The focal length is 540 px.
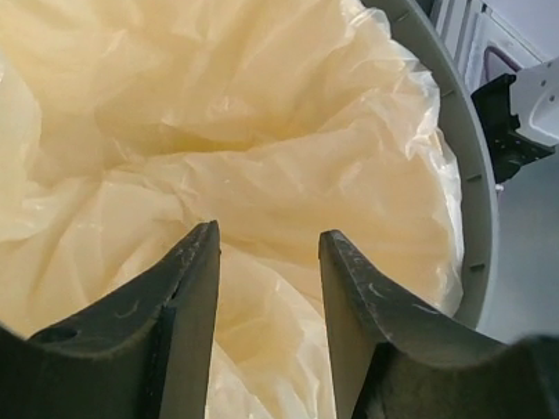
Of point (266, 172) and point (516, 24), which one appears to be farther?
point (516, 24)

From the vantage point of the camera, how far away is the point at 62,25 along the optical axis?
0.761ft

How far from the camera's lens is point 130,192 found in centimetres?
35.9

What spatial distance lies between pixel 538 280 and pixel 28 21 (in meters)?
0.659

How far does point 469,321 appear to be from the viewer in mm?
241

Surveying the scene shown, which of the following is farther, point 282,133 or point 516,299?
point 516,299

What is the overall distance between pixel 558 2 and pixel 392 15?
61.7cm

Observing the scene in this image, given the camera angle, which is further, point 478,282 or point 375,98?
point 375,98

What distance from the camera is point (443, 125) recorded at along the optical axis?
0.918 feet

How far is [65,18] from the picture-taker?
23.0 centimetres

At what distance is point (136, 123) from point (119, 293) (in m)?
0.295

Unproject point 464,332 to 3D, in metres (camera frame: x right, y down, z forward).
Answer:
(0.027, 0.018, 0.079)

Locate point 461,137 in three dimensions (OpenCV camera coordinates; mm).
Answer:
(94, -37, 275)

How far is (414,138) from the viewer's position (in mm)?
267

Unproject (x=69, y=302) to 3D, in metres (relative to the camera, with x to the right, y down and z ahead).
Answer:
(-0.105, 0.046, 0.274)

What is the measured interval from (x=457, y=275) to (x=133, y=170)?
236 mm

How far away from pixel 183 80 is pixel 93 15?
9.5cm

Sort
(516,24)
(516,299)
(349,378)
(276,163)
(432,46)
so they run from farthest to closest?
(516,24) > (516,299) > (276,163) > (432,46) > (349,378)

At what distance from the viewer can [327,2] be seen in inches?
10.49

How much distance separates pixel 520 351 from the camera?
0.034 m

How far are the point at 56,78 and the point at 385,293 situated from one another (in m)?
0.228

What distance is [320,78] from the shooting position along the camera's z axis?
0.973ft

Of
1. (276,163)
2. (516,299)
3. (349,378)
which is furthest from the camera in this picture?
(516,299)
